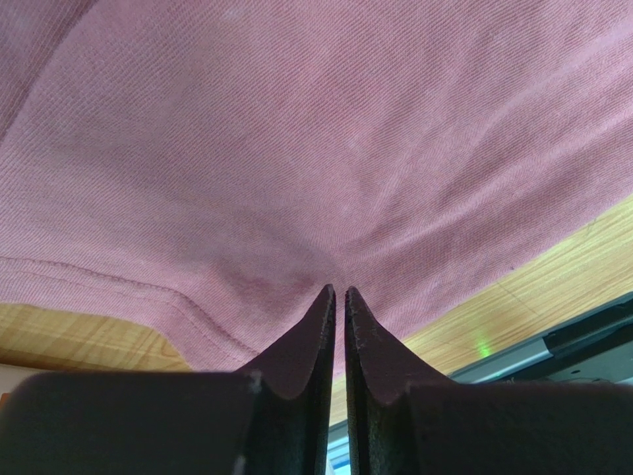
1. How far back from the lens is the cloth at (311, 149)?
0.108 metres
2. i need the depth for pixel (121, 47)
0.081 metres
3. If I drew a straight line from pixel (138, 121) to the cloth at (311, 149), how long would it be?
0.039 metres
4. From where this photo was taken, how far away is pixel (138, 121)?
0.093 metres
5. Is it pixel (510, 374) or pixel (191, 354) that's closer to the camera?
Pixel (191, 354)
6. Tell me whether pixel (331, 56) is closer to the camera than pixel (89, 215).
Yep
